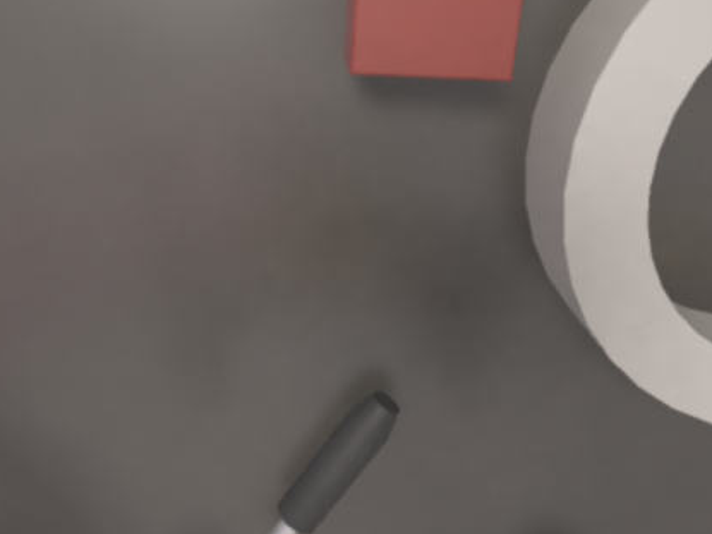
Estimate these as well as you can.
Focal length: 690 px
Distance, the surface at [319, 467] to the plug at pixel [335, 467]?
4 millimetres
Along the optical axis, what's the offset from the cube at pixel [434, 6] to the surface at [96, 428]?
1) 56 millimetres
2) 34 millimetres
1)
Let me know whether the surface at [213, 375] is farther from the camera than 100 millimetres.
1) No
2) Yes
2)
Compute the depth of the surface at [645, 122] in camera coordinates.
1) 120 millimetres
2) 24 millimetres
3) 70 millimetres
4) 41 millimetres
1)
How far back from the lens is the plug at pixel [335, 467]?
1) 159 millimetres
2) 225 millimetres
1)
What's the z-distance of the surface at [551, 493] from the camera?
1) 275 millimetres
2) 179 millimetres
2)
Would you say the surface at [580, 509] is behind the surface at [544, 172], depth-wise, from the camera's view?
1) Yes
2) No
1)
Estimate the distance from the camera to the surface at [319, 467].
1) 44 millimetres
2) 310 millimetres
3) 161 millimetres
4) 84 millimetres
3)
